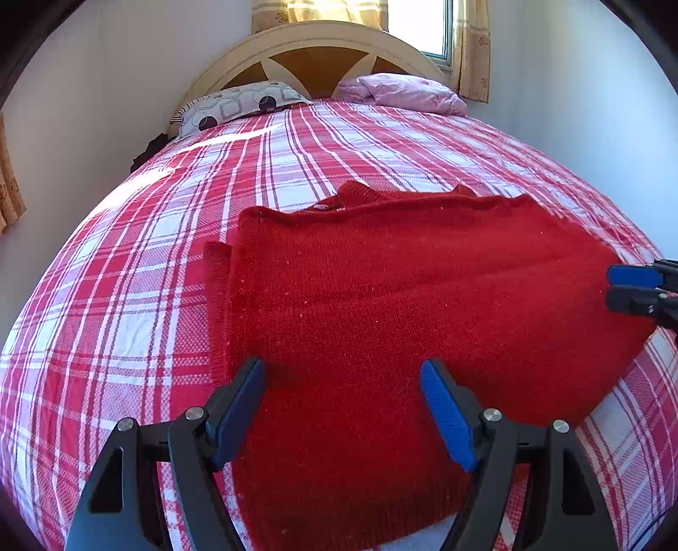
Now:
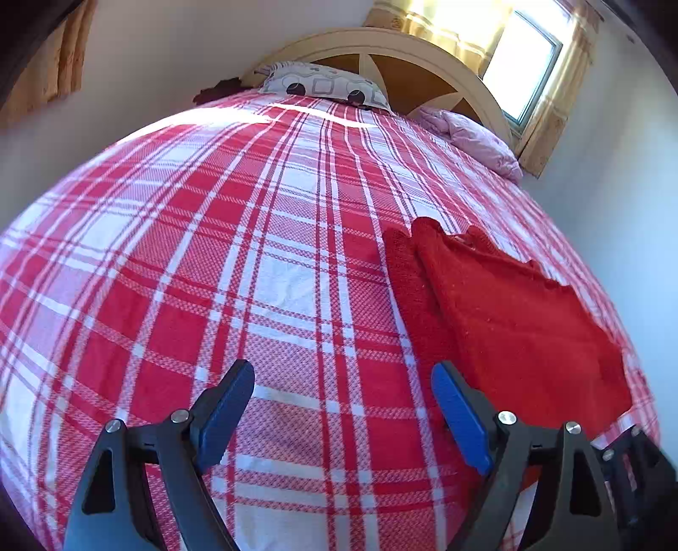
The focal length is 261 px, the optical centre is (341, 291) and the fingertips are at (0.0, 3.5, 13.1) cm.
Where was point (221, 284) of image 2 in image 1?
[96, 350]
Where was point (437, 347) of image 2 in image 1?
[222, 360]
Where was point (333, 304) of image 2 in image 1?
[163, 339]
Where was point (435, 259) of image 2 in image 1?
[235, 257]
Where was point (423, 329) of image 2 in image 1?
[212, 343]
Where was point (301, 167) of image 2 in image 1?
[173, 212]
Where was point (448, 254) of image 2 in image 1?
[279, 237]
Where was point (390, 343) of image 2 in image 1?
[203, 363]
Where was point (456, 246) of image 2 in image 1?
[297, 221]
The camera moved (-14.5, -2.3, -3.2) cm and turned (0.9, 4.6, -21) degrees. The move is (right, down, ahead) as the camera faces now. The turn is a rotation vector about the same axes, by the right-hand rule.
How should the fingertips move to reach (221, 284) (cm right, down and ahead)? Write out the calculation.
Same point in image 1: (96, 350)
Lens distortion: too large to triangulate
Depth ~ 15.6 cm
Right of the camera ~ -7.7 cm
Down from the camera ~ -0.5 cm
From the fingertips = (right, down, depth) - fingertips = (-7.7, -0.5, 15.6) - (0.0, 3.5, 13.1) = (-7.7, -4.0, 2.5) cm
Would the fingertips close on that exact spot? no
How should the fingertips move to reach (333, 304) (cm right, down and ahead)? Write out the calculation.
Same point in image 1: (163, 339)
Lens distortion: too large to triangulate
Depth ~ 17.9 cm
Right of the camera = (x - centre x) * depth / focal length = (333 - 341) * 17.9 / 261 = -0.5 cm
Down from the camera = (y - centre y) * depth / focal length = (304 - 291) * 17.9 / 261 = 0.9 cm
From the fingertips = (right, down, depth) - fingertips = (-0.5, 0.9, 17.9) - (0.0, 3.5, 13.1) = (-0.5, -2.6, 4.8) cm
Would the fingertips close on that exact spot? no
